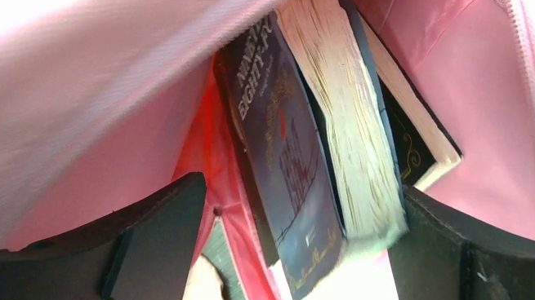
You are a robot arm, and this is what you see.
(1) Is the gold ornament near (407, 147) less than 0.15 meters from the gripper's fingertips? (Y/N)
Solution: Y
